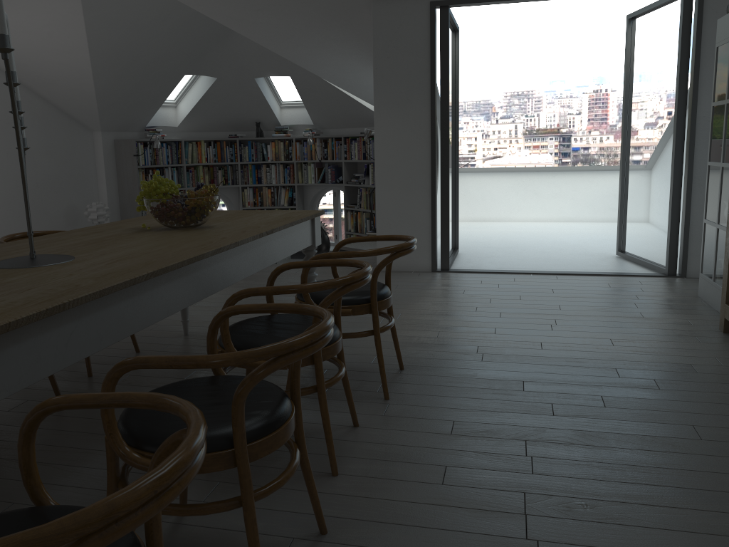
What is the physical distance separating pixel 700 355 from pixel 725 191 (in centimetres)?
1553

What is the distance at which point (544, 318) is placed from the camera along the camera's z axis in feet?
14.0

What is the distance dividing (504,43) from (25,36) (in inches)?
696

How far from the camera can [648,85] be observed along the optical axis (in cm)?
2735

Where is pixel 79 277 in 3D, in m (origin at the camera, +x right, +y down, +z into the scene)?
(-0.87, 0.07, 1.91)

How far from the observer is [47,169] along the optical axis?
8.13 metres

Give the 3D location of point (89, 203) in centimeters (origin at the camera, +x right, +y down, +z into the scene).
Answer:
(-390, -73, 894)

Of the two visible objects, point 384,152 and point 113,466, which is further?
point 384,152

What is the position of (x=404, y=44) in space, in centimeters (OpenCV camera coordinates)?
(36, -187, 562)

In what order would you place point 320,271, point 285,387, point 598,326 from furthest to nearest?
point 320,271 > point 598,326 > point 285,387

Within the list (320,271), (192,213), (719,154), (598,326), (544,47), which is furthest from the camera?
(544,47)

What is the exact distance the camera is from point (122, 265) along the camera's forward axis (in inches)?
82.8

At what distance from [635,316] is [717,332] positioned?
0.52m

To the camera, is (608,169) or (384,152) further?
(608,169)

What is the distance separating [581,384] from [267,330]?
5.32 feet

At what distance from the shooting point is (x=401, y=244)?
9.45ft

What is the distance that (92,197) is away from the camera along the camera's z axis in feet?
29.5

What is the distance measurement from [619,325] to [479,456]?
2071mm

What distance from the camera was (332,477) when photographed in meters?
2.27

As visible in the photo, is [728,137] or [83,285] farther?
[728,137]

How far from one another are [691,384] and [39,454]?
292 centimetres

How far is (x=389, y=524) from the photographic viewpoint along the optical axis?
77.8 inches

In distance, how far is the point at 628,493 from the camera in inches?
83.5
